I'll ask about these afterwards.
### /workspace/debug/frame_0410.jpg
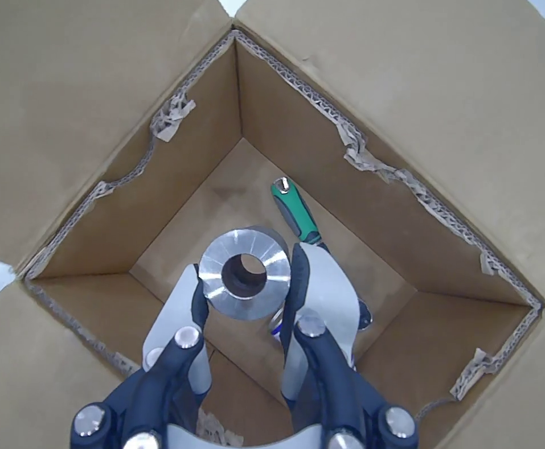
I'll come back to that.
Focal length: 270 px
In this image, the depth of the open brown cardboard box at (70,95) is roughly 15.3 centimeters.
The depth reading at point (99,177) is 18.1 centimeters.
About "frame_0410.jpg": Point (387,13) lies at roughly 18.6 centimeters from the camera.
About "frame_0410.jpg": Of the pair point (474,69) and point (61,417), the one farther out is point (474,69).
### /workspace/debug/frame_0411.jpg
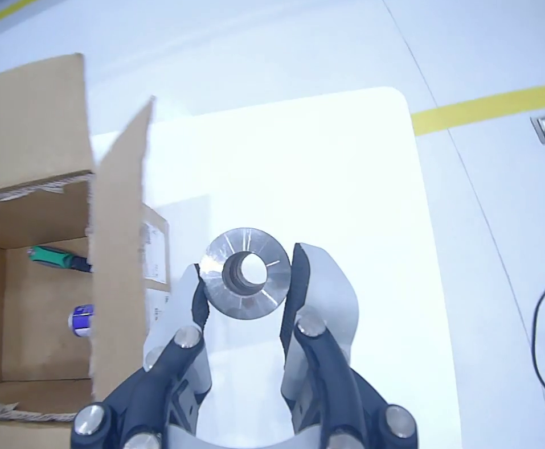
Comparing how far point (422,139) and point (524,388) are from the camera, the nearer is point (524,388).
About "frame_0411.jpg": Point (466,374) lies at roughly 80.1 centimeters from the camera.
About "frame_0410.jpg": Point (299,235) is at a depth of 32.4 centimeters.
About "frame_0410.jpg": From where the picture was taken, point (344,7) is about 18.9 centimeters away.
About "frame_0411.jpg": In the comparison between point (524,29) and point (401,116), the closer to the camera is point (401,116).
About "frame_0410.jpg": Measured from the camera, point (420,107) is 18.7 centimeters away.
